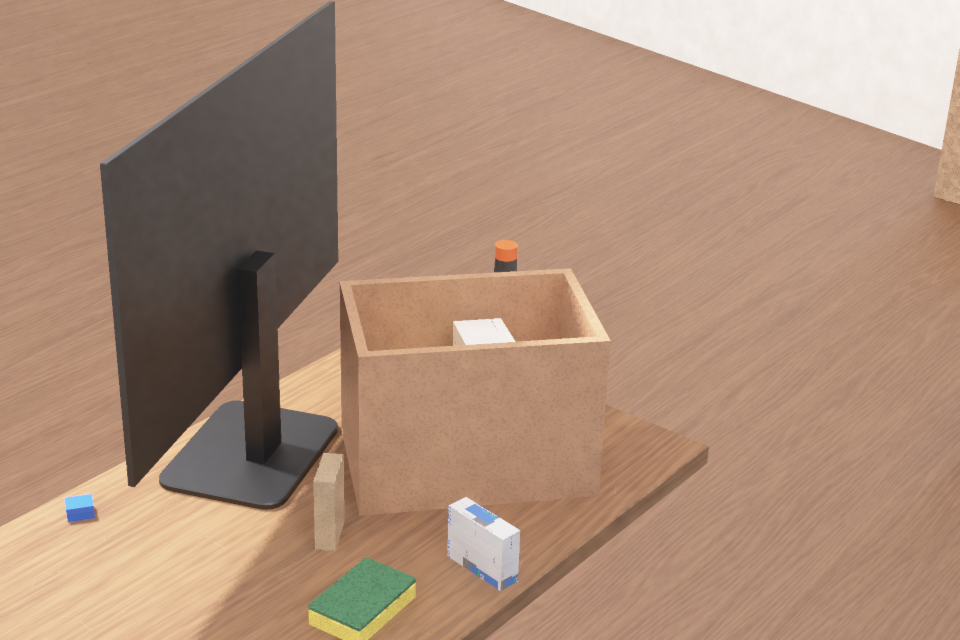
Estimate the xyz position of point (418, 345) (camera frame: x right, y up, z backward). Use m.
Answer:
(-0.079, -0.033, -2.033)

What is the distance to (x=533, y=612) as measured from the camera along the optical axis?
290.3cm

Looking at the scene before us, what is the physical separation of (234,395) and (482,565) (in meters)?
1.865

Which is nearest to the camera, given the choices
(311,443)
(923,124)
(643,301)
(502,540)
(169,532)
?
(502,540)

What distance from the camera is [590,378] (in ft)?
6.176

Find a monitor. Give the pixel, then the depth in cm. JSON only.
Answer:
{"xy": [225, 269], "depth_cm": 184.1}

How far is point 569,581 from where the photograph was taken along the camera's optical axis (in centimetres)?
299.0

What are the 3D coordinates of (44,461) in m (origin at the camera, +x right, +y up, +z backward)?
(-0.915, -0.297, -3.306)

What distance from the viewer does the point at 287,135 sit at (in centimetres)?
196.0

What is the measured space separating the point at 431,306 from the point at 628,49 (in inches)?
161.48

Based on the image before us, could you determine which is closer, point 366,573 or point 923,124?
point 366,573

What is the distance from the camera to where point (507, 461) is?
75.41 inches

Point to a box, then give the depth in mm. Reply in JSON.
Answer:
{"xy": [329, 501], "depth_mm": 1813}

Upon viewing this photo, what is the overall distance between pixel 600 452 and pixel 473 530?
0.227 meters

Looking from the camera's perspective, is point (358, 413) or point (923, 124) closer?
point (358, 413)

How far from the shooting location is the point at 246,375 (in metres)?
1.936

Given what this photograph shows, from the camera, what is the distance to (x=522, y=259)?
4259mm

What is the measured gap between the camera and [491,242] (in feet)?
14.276

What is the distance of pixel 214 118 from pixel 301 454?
481 mm
